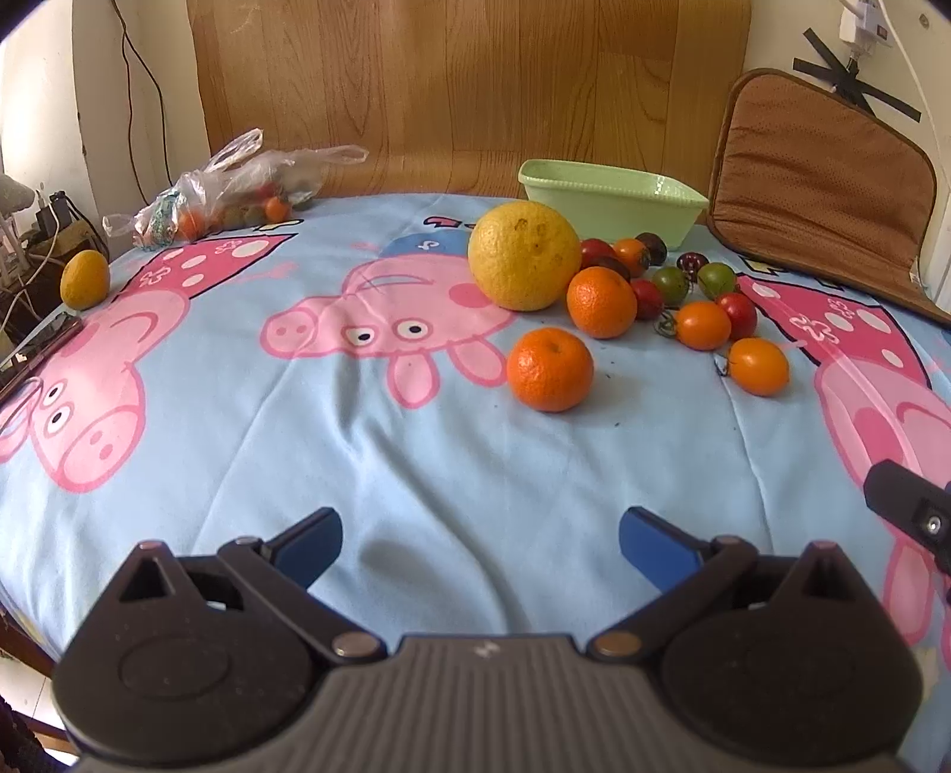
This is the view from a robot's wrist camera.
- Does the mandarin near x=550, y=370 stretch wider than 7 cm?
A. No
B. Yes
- A
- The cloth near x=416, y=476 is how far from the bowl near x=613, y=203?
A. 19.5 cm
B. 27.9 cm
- B
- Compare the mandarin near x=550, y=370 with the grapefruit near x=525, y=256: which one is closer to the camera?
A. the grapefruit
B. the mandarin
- B
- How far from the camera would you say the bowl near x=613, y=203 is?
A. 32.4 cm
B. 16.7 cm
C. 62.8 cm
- A
